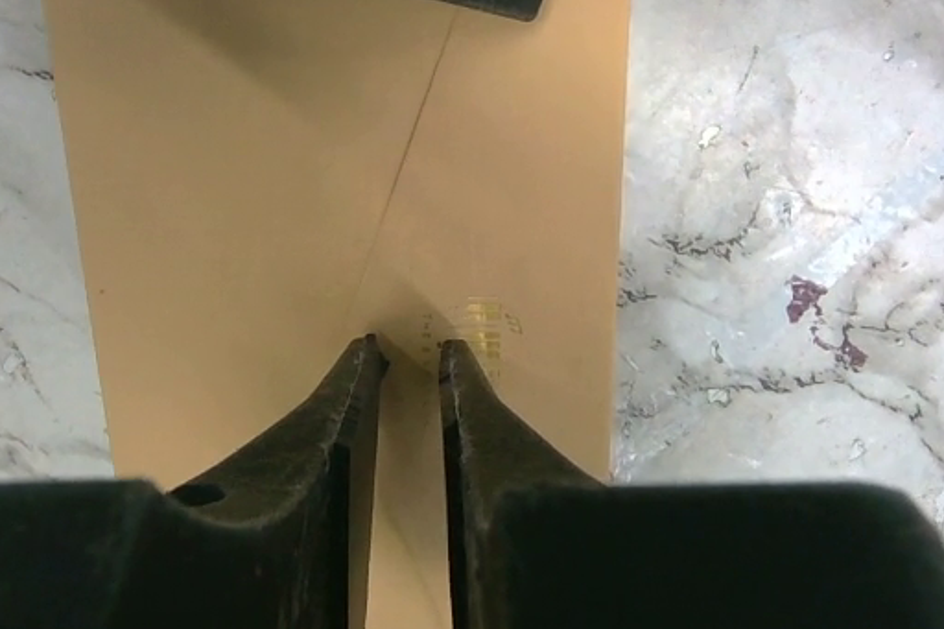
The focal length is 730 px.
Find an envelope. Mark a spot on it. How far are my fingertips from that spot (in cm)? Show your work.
Where the fingertips would meet: pixel (416, 358), depth: about 14.9 cm
Envelope: pixel (314, 165), depth: about 14.3 cm
Forward = object depth - fingertip depth = 14.3 - 14.9 = -0.6 cm
Right of the fingertips: about -2.0 cm
Down from the fingertips: about -3.9 cm
Distance = sqrt(forward^2 + right^2 + down^2) = sqrt((-0.6)^2 + (-2.0)^2 + (-3.9)^2) = 4.4 cm
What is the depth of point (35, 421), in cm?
16.2
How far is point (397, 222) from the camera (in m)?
0.145
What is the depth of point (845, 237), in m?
0.143
